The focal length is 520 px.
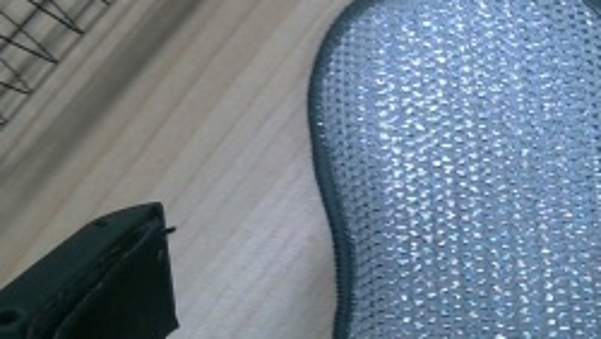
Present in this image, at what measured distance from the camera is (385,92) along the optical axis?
15.6 cm

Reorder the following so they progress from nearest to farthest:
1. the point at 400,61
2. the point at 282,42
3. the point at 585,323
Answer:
the point at 585,323
the point at 400,61
the point at 282,42

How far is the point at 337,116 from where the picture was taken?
6.25 inches

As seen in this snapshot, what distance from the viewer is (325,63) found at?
163 mm

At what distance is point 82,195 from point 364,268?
0.100m

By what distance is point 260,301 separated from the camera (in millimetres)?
168

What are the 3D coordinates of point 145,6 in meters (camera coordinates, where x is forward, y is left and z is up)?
(0.190, 0.053, 0.056)

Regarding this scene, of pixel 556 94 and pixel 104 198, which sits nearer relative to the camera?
pixel 556 94

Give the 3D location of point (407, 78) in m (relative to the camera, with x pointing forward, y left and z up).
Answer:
(0.156, -0.032, 0.027)

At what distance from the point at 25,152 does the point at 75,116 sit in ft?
0.072

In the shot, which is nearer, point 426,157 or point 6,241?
point 426,157

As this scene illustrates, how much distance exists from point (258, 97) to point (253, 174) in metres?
0.026

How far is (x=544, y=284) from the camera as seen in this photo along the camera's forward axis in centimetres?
13.9

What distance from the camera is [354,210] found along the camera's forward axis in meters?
0.154

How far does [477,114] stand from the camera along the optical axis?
150 millimetres

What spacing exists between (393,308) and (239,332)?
0.052 m

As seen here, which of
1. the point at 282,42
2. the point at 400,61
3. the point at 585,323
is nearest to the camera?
the point at 585,323

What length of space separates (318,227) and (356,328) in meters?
0.034

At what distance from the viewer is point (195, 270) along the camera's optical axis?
173mm

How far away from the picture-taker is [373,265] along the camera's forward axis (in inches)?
5.93

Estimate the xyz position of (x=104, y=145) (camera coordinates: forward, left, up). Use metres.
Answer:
(0.186, 0.066, 0.008)

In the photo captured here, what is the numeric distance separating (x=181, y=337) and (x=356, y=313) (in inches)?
2.36

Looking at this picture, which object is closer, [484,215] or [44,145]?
[484,215]
